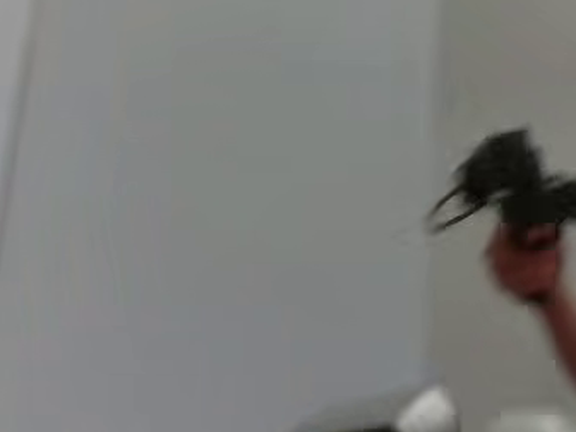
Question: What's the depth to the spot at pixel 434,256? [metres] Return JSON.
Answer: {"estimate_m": 1.941}

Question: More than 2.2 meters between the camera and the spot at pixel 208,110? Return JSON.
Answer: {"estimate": false}

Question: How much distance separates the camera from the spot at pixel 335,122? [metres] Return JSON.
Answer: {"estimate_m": 0.951}

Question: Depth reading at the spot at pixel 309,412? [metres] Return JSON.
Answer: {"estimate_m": 0.895}

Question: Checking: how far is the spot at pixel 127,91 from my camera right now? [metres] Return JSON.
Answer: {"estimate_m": 0.976}

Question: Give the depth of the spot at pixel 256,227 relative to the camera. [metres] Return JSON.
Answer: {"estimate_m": 0.937}

